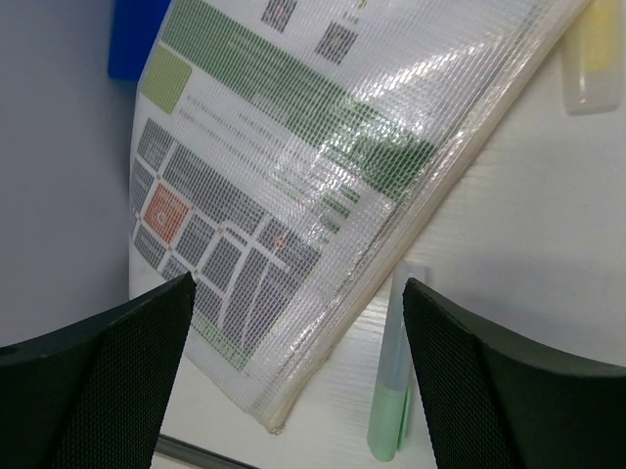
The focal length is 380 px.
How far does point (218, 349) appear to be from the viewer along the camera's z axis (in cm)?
27.2

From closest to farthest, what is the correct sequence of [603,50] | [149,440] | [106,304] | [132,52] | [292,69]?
1. [149,440]
2. [603,50]
3. [292,69]
4. [132,52]
5. [106,304]

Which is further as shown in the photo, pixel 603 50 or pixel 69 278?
pixel 69 278

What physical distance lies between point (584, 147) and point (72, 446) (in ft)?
0.79

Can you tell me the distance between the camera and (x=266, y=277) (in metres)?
0.26

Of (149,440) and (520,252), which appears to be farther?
(520,252)

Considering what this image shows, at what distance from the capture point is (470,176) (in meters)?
0.21

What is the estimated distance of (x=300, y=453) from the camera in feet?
0.85

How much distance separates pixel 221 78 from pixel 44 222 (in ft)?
0.53

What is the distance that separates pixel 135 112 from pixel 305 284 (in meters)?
0.19

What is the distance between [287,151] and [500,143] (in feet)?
0.41

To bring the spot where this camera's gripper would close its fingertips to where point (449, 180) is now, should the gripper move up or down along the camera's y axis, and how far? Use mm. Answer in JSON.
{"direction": "up", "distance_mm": 49}

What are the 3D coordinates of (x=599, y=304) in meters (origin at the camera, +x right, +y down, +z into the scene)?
(0.149, 0.035, 0.196)

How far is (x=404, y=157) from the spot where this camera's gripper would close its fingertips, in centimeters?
10.8

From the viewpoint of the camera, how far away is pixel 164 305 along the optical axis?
0.395 feet

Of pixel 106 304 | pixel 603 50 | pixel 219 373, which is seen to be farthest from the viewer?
pixel 106 304

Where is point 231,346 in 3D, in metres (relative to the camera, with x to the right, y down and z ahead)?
(-0.056, 0.076, 0.267)

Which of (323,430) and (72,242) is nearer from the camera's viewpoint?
(323,430)

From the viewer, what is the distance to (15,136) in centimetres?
24.6

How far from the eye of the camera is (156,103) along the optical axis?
28.0 centimetres

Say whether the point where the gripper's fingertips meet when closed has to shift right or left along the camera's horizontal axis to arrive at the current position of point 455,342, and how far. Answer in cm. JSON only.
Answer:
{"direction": "right", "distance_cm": 4.1}

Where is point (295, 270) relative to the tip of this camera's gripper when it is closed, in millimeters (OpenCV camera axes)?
(-4, 4, 97)

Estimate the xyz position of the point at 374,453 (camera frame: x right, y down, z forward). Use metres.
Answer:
(0.037, 0.127, 0.222)

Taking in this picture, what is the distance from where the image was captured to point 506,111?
0.680 feet

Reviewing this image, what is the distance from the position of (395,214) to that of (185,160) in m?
0.15

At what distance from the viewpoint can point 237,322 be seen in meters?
0.27

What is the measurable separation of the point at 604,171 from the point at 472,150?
2.58 inches
